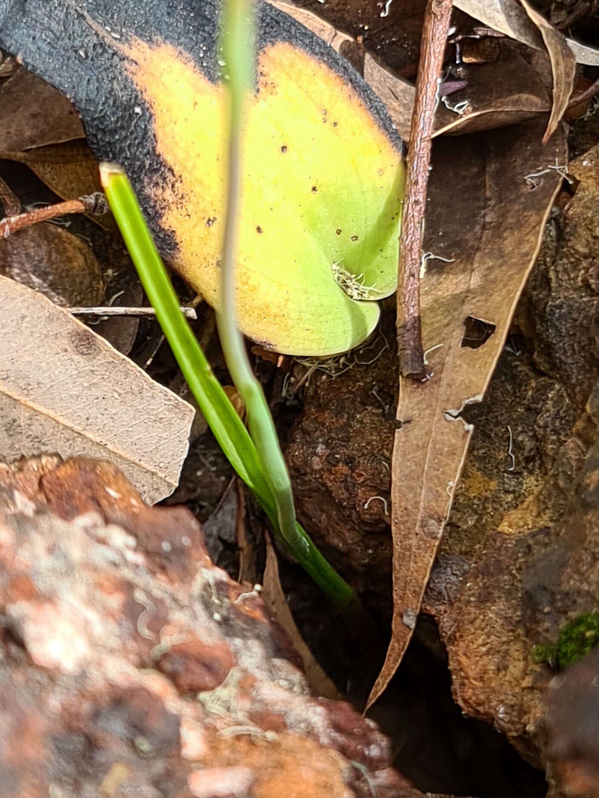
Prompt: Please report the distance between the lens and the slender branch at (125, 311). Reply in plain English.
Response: Roughly 13.1 cm from the viewpoint.

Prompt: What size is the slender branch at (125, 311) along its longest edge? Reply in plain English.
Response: Roughly 1.5 cm at its longest.

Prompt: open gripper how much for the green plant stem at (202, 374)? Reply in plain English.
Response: Best guess: 0.3 cm.

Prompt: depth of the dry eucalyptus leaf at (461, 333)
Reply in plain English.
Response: Depth: 12.8 cm.

